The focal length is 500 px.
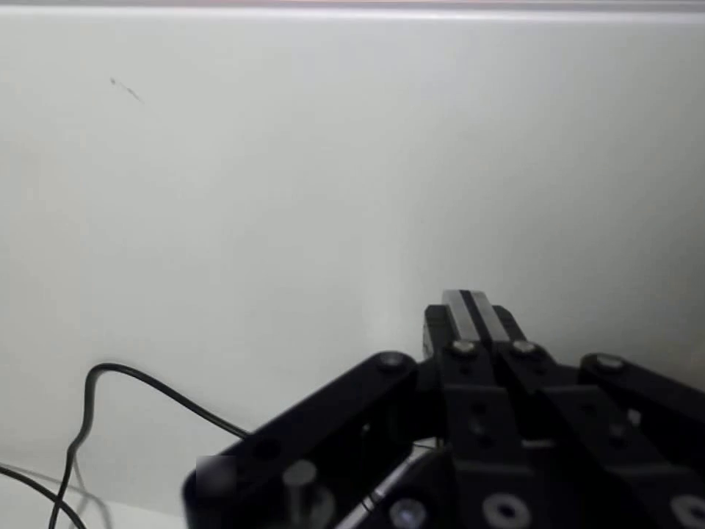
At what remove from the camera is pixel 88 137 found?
0.33 m

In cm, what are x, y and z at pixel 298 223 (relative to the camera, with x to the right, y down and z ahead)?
(-3.5, -2.7, 33.2)

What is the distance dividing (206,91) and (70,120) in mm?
103

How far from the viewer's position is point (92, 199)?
0.36 m

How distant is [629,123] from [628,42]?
0.04 m

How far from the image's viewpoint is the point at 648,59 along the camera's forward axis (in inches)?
9.12

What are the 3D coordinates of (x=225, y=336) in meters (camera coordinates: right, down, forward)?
(-0.104, 0.059, 0.413)

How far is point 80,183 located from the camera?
0.36 metres

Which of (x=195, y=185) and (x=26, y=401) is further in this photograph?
(x=26, y=401)

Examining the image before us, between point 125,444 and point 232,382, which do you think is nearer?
point 232,382

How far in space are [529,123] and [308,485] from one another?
0.23 meters

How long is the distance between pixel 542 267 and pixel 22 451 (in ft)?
2.12

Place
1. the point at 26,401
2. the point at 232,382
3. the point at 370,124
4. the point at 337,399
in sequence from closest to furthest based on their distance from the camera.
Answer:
the point at 337,399 → the point at 370,124 → the point at 232,382 → the point at 26,401

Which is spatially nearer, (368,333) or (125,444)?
(368,333)

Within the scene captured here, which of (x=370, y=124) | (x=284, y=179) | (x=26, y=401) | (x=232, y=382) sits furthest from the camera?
(x=26, y=401)

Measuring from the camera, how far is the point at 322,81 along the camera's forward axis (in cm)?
27.5

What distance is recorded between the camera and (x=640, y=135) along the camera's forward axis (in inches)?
9.86

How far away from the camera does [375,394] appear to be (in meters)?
0.11

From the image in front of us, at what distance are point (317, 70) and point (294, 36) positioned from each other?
0.79 inches

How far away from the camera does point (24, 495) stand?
660mm

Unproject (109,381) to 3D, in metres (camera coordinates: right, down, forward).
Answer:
(-0.234, 0.113, 0.492)

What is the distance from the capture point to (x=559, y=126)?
257mm

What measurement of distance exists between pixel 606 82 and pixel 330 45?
139 millimetres
